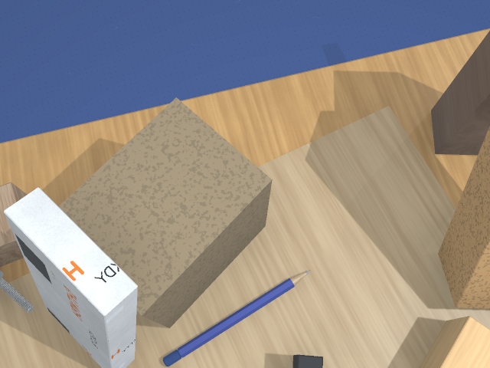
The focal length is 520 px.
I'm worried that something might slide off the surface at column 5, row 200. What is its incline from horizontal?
0 degrees.
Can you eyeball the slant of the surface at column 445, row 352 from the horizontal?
89 degrees.
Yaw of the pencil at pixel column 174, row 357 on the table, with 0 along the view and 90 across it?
59 degrees.
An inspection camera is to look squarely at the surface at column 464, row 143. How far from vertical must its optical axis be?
90 degrees.
